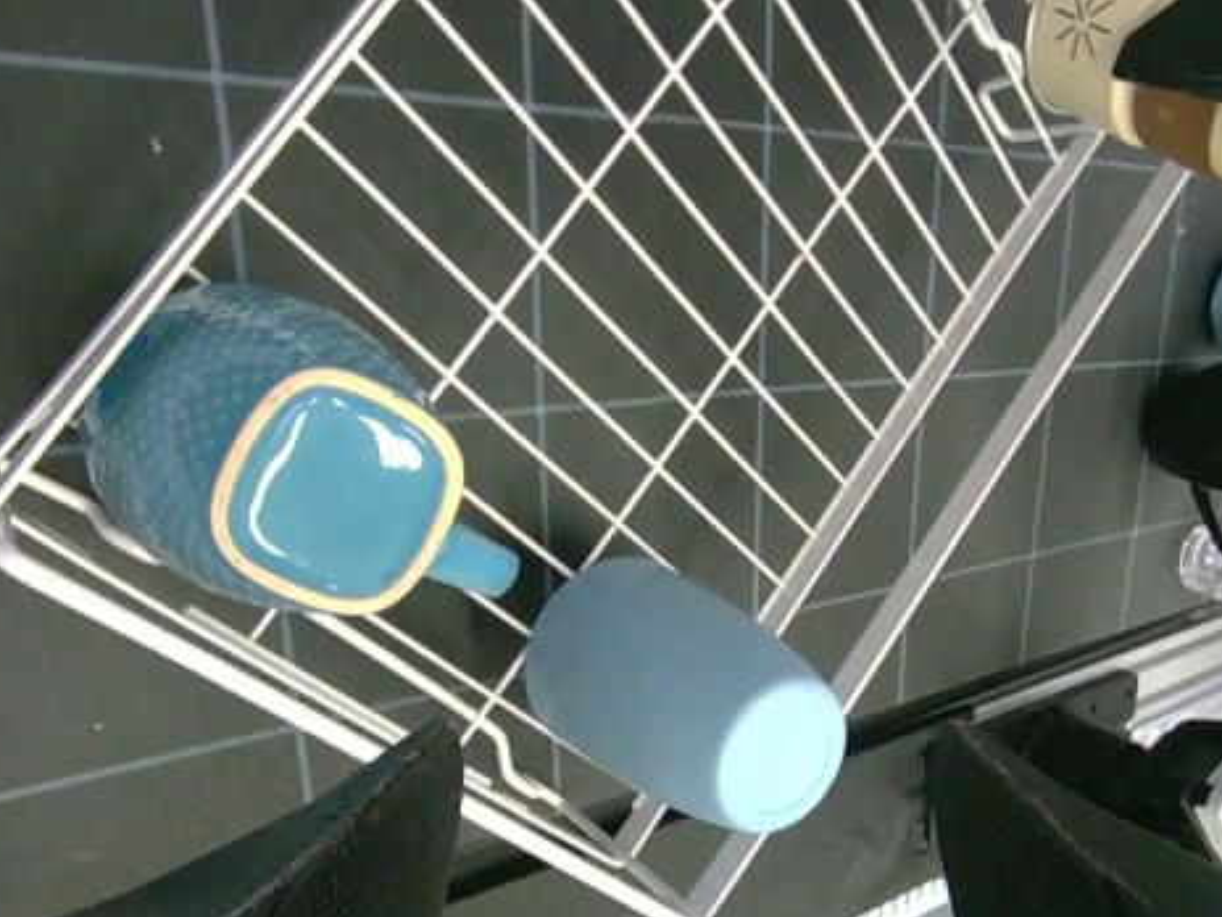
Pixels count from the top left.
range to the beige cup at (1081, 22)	0.32 m
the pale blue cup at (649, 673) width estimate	0.07 m
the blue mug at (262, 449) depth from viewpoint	0.21 m
